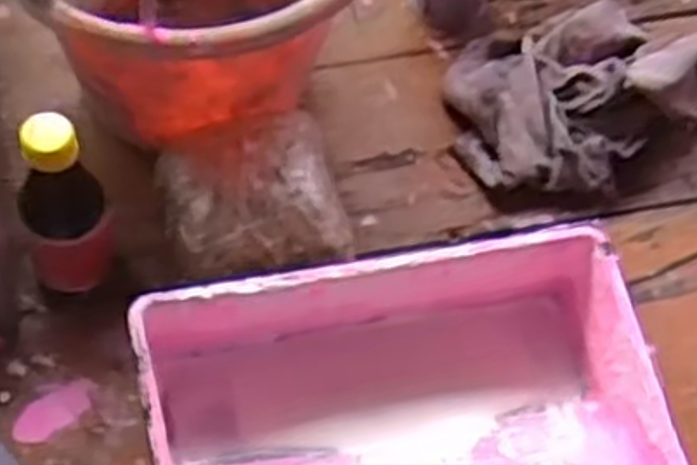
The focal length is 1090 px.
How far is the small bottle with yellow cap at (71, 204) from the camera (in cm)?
65.5
